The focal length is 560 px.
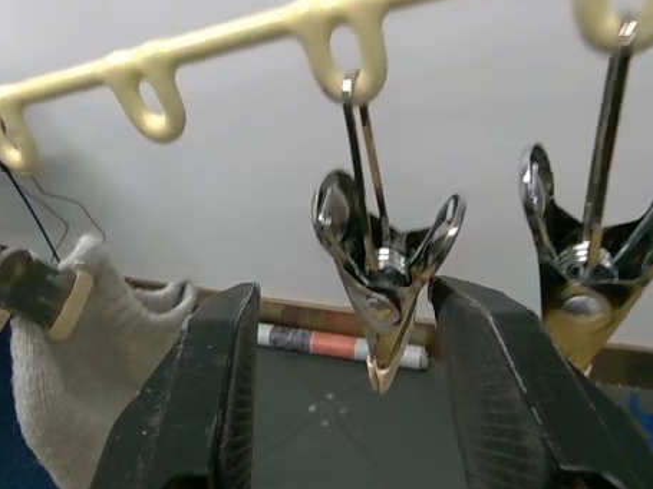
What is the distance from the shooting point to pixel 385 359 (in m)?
0.136

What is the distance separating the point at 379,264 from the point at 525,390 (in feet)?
0.161

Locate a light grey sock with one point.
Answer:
(85, 346)

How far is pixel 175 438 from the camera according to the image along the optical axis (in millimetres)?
63

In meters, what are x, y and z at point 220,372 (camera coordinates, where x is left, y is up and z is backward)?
(0.014, -0.016, -0.071)

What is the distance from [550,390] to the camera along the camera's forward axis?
69mm

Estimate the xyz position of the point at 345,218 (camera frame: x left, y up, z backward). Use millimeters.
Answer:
(-3, 5, -111)

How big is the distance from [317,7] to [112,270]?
0.104 meters

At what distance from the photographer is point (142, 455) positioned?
0.062m

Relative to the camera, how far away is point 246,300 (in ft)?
0.316

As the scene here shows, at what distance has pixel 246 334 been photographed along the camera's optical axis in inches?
3.30

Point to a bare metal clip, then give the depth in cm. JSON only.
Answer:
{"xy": [382, 257], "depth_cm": 11.5}

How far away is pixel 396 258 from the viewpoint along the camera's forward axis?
116 mm

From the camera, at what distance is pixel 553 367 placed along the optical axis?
0.072 metres
